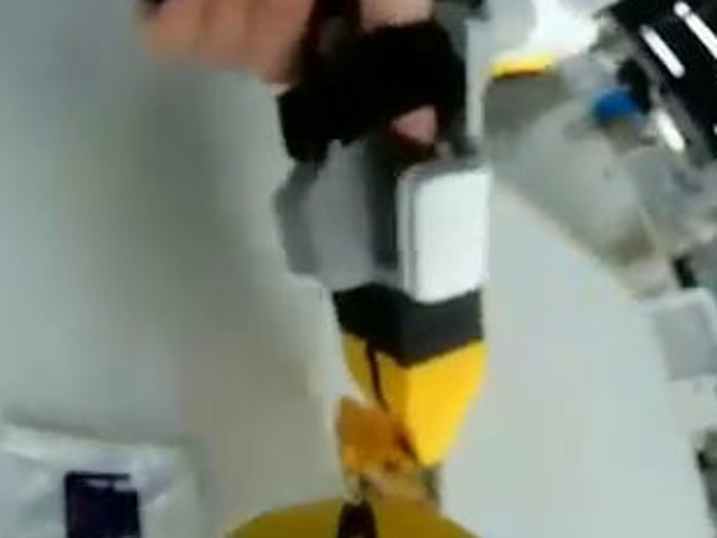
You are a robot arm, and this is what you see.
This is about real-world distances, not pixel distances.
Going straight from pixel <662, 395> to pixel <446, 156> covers 81.6 cm.
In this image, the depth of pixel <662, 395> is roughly 70.7 cm.
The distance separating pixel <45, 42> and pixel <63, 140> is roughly 5.5 cm.
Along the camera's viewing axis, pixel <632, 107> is 240.2 cm out.
